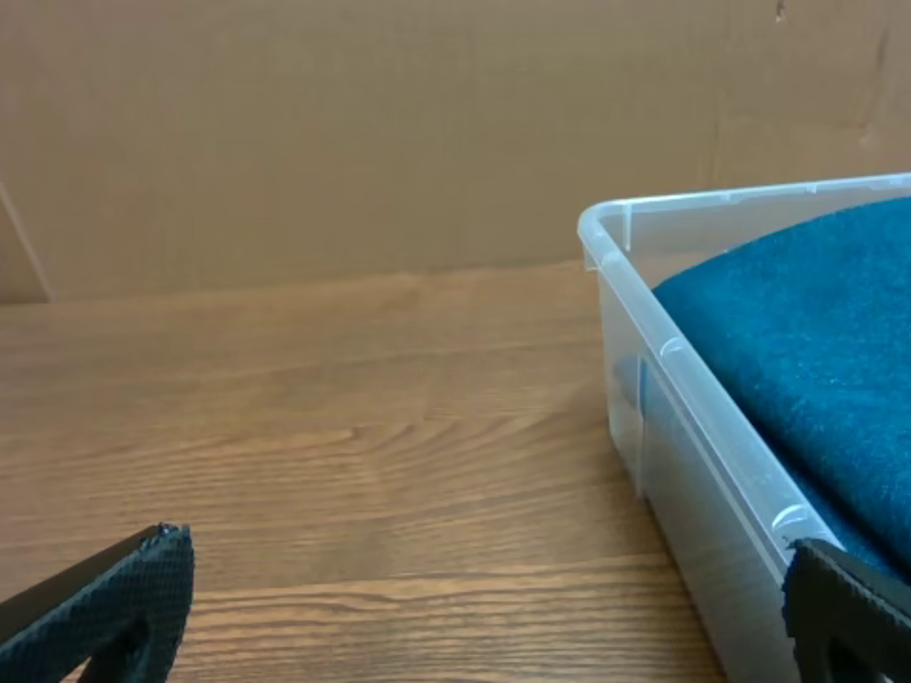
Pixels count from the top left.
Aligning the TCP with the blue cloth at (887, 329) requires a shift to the right.
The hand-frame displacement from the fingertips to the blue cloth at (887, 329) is 15.1 cm to the right, 2.4 cm down and 13.8 cm forward.
